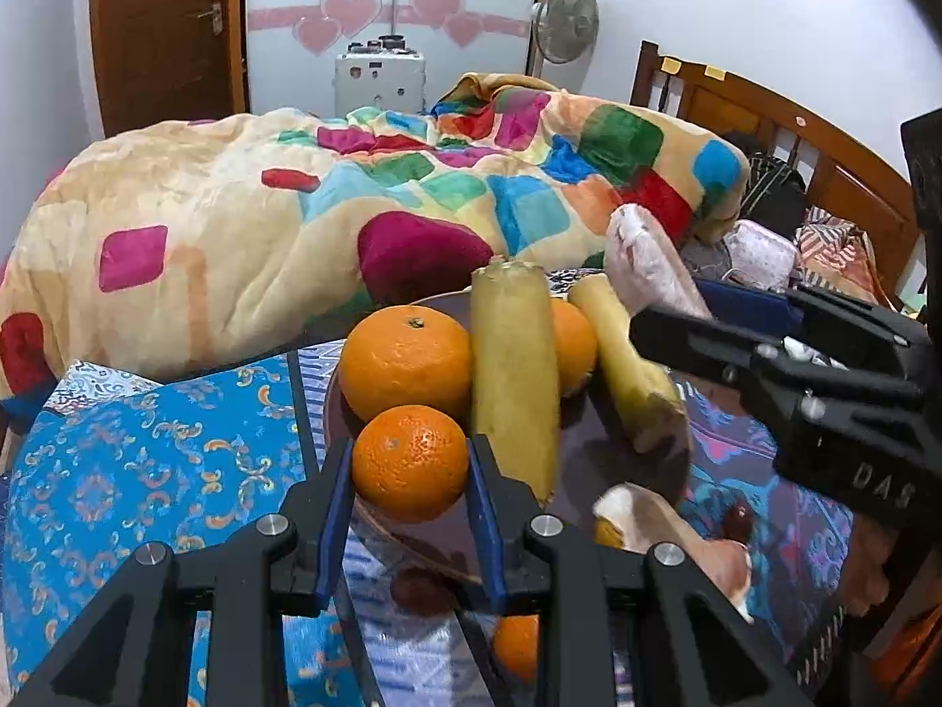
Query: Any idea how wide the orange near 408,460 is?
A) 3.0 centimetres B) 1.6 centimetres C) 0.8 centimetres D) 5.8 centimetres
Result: A) 3.0 centimetres
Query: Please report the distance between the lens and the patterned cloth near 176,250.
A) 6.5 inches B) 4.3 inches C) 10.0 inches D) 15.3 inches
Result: D) 15.3 inches
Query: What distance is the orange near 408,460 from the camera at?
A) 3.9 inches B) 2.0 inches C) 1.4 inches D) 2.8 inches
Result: A) 3.9 inches
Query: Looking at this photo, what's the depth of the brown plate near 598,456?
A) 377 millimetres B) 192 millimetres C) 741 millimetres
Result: B) 192 millimetres
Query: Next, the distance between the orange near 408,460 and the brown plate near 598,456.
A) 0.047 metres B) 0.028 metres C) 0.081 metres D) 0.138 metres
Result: D) 0.138 metres
